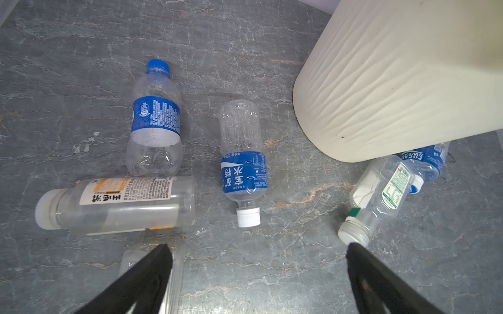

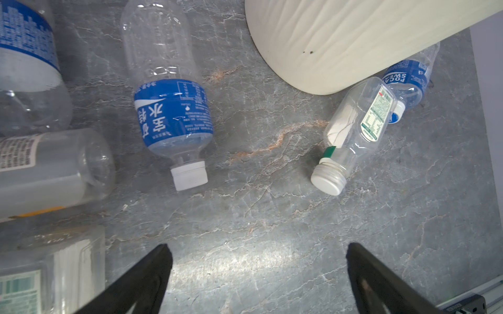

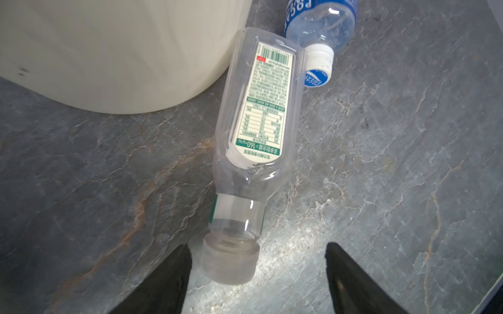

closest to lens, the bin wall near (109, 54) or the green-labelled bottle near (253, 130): The bin wall
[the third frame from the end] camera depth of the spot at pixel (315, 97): 27.5 centimeters
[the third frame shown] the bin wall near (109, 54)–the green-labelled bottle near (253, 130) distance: 7.8 centimeters
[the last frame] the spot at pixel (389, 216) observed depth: 19.9 centimeters
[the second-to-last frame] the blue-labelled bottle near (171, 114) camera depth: 14.5 centimeters
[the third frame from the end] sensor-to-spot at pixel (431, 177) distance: 32.5 centimeters
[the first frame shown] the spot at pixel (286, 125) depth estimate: 33.1 centimeters
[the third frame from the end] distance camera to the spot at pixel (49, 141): 23.1 centimeters
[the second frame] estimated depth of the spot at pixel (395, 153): 32.5 centimeters
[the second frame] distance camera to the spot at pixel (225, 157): 22.0 centimeters
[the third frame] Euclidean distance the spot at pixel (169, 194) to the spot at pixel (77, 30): 11.4 centimeters
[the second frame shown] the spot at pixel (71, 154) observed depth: 12.6 centimeters
